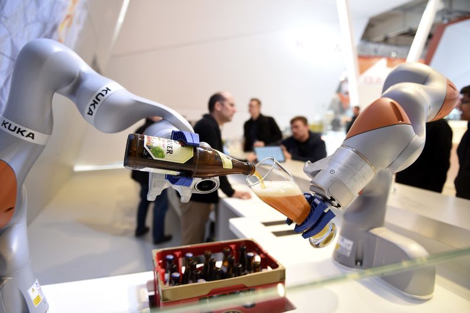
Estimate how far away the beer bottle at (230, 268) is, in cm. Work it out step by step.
Endpoints: (230, 255), (229, 278)
Actual span ≈ 7.2 cm
Span in pixels = √((230 − 229)² + (278 − 255)²) = 23 px
Focal length ≈ 300 px
Depth = focal length × actual span / span in pixels = 300 × 7.2 / 23 = 93.9 cm
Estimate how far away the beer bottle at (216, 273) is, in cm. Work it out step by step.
Endpoints: (215, 266), (215, 280)
Actual span ≈ 4.2 cm
Span in pixels = 280 − 266 = 14 px
Depth = focal length × actual span / span in pixels = 300 × 4.2 / 14 = 90.0 cm
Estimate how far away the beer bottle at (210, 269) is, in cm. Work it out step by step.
Endpoints: (212, 257), (209, 280)
Actual span ≈ 7.1 cm
Span in pixels = √((212 − 209)² + (280 − 257)²) = 23 px
Depth = focal length × actual span / span in pixels = 300 × 7.1 / 23 = 92.6 cm
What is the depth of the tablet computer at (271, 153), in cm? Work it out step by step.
Endpoints: (255, 154), (283, 154)
Actual span ≈ 22.0 cm
Span in pixels = 283 − 255 = 28 px
Depth = focal length × actual span / span in pixels = 300 × 22.0 / 28 = 235.7 cm
